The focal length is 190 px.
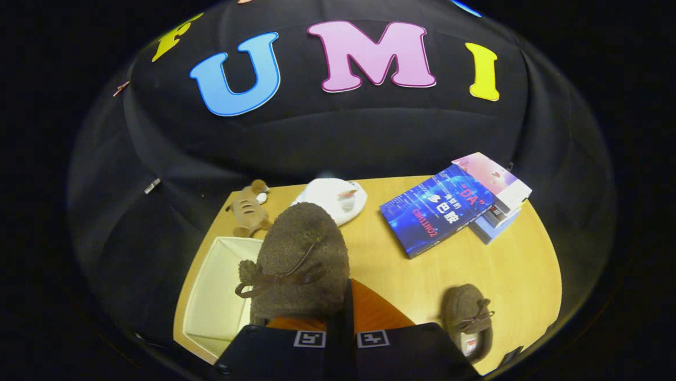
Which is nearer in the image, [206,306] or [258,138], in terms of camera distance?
[206,306]

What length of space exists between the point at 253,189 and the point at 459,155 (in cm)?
79.2

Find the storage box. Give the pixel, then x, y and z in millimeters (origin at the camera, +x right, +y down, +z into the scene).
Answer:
(215, 301), at (-256, 251, 257)

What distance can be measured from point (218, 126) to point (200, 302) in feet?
2.131

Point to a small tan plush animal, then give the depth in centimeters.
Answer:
(249, 209), 54.2 centimeters

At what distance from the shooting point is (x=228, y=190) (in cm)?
78.7

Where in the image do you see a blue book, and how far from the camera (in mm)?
(436,212), 392 mm

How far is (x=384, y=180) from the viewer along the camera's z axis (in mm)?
618

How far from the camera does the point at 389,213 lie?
44.9 centimetres

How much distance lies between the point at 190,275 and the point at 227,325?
0.323 m

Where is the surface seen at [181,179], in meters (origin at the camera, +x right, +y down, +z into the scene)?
(-0.752, -0.079, 0.679)

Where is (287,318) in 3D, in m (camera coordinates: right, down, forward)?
(-0.029, 0.080, 0.078)

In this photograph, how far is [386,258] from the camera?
394mm

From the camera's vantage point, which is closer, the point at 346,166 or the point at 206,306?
the point at 206,306

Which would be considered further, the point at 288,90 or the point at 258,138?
the point at 258,138

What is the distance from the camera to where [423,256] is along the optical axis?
37.4 centimetres

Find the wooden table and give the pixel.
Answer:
[506, 273]

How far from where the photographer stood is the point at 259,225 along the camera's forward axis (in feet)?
1.702

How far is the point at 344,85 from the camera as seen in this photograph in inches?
19.00

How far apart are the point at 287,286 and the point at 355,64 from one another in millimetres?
596

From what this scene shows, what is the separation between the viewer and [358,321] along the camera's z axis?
0.074 metres

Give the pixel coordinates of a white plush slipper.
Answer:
(339, 199)
